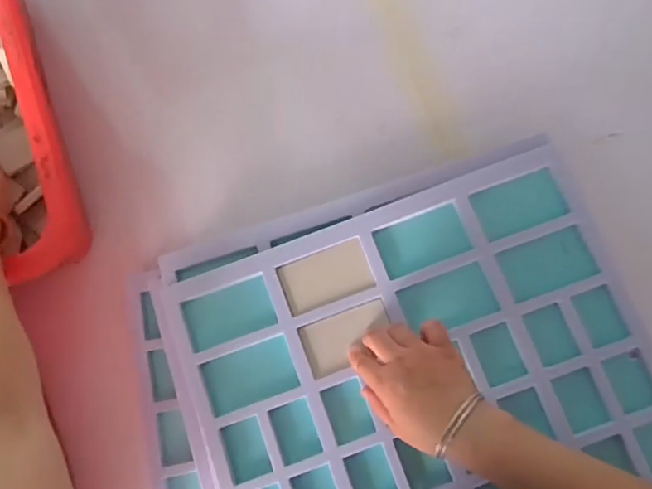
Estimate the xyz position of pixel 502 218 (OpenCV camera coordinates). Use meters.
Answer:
(0.177, -0.025, 0.531)

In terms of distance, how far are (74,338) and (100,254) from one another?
0.10 meters

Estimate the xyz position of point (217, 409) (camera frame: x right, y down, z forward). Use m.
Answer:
(-0.106, 0.162, 0.523)

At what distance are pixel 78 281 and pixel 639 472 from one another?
0.59m

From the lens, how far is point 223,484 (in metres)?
0.50

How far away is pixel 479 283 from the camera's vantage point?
0.53 m

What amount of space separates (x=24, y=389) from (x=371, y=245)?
31.8 centimetres

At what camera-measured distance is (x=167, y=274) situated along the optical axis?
1.854ft

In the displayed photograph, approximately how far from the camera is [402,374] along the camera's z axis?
43.7 cm

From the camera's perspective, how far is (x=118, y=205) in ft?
2.12

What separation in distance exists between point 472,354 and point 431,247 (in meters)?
0.12

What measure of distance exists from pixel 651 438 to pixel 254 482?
0.37 metres

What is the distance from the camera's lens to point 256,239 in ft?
1.89

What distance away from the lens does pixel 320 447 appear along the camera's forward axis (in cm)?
49.4

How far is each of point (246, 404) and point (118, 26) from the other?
48.7 centimetres

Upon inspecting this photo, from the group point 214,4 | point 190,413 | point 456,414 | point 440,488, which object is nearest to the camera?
point 456,414

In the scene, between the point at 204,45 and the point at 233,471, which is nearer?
the point at 233,471

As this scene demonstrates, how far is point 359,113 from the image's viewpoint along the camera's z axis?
65.0 cm

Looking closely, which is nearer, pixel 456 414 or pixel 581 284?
pixel 456 414

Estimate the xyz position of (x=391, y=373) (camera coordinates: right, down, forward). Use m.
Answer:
(0.056, 0.109, 0.443)

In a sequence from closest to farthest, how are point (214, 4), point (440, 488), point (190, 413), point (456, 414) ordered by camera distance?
point (456, 414)
point (440, 488)
point (190, 413)
point (214, 4)

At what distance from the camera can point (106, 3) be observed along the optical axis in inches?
27.00
